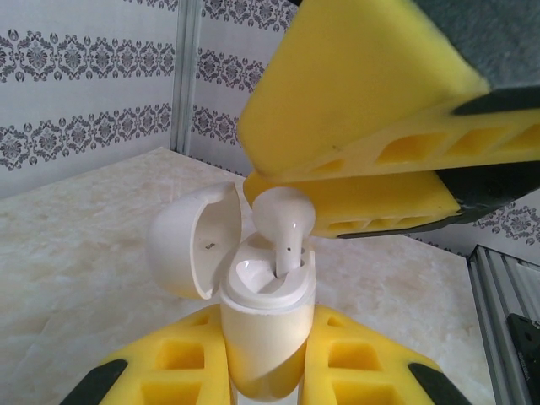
**Give the depth of the charging case seen at x=267, y=312 relative to the camera. Answer in a sentence.**
The charging case seen at x=267, y=312 appears at a camera distance of 6.4 cm.

**Range to the earbud seen at x=283, y=219? Answer in a sentence.**
Along the camera's viewing axis, the earbud seen at x=283, y=219 is 7.6 cm out.

**i need the depth for the spot at x=407, y=169
Answer in a sentence.**
The distance from the camera to the spot at x=407, y=169 is 6.6 cm.

**Please tell me whether the spot at x=467, y=135 or the spot at x=31, y=46 is farther from the camera. Answer in a sentence.**
Between the spot at x=31, y=46 and the spot at x=467, y=135, the one that lies farther from the camera is the spot at x=31, y=46.

**Between the charging case seen at x=267, y=312 and the earbud seen at x=283, y=219, what's the distance? Answer in a sentence.**
The direct distance between the charging case seen at x=267, y=312 and the earbud seen at x=283, y=219 works out to 2.2 cm.

